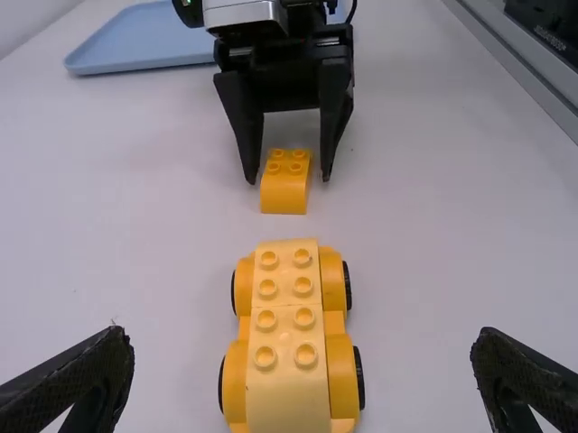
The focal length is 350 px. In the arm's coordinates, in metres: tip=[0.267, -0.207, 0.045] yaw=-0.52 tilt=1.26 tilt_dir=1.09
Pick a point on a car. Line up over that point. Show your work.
Car: at (286, 336)
Going straight down, the gripper lands at: (317, 406)
Gap right in the image ≈ -0.011 m
Gap up in the image ≈ 0.027 m
Image right, in the arm's axes = (cos(yaw), sin(yaw)) = (cos(-0.52), sin(-0.52)) = (0.868, -0.497)
Image up, in the arm's axes = (-sin(yaw), cos(yaw)) = (0.497, 0.868)
Move = gap right × image right + gap up × image up = -0.011 × (0.868, -0.497) + 0.027 × (0.497, 0.868) = (0.004, 0.029) m
Goal = tip + move = (0.267, -0.207) + (0.004, 0.029) = (0.271, -0.178) m
Distance to move = √(0.004² + 0.029²) = 0.029 m
Lined up already (within 0.02 m)? 0.029 ≥ 0.02, so no
